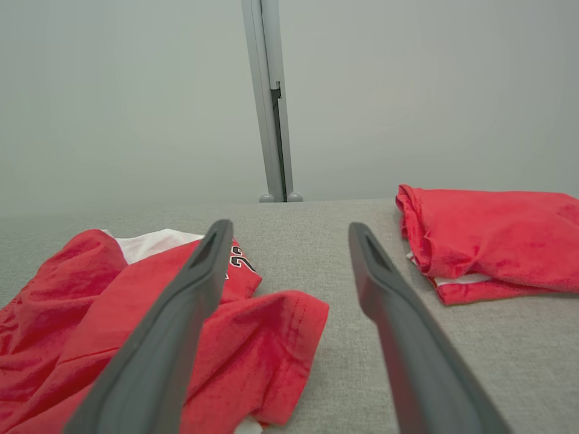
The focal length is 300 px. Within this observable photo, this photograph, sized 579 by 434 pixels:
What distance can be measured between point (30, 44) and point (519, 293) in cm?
96.9

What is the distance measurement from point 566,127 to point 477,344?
0.654 meters

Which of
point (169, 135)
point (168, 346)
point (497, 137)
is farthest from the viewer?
point (169, 135)

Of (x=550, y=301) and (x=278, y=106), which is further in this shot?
(x=278, y=106)

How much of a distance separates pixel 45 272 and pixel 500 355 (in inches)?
13.46

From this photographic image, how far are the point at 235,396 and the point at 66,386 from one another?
0.096 m

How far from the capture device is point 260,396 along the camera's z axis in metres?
0.160

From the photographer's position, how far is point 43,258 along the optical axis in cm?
34.6

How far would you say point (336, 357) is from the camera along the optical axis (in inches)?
7.98

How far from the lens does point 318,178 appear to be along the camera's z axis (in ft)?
2.351

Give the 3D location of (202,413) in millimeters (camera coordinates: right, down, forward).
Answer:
(-44, 99, 148)

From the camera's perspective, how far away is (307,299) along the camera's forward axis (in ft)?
0.535

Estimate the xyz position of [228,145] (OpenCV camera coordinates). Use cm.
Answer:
(-14.3, -16.9, 69.7)

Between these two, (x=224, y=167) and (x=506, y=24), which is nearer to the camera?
(x=506, y=24)

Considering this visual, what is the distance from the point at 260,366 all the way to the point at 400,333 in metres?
0.120

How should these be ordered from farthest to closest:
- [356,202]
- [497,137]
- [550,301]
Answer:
[497,137], [356,202], [550,301]

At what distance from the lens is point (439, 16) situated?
20.68 inches

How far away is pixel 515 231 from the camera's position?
0.863ft

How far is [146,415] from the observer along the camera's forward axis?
5.2 centimetres

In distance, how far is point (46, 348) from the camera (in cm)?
19.7

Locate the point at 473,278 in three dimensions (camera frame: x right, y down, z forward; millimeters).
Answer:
(152, 51, 241)

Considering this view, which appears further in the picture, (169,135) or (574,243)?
(169,135)

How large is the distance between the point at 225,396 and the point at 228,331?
0.033m
